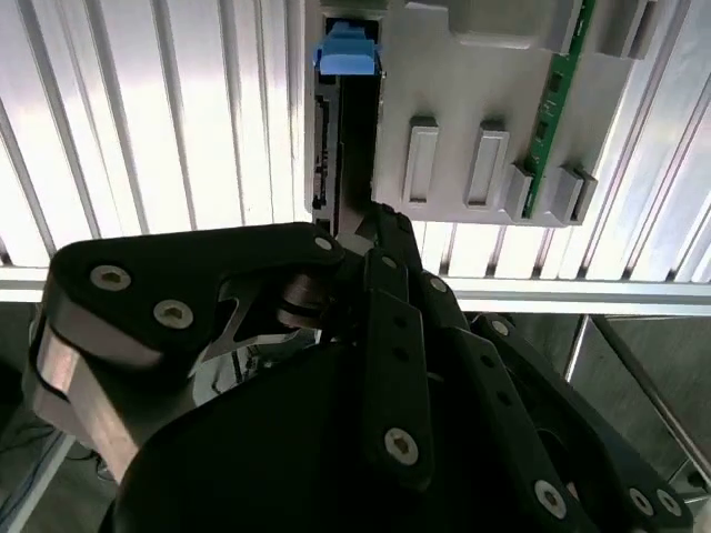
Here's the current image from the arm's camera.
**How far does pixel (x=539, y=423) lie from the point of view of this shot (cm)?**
10.2

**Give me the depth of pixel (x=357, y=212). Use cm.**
16.6

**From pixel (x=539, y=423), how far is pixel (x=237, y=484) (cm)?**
7.4

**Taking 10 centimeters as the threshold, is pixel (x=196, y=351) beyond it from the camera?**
No.

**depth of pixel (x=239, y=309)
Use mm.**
98

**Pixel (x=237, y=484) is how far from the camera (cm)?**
5.8

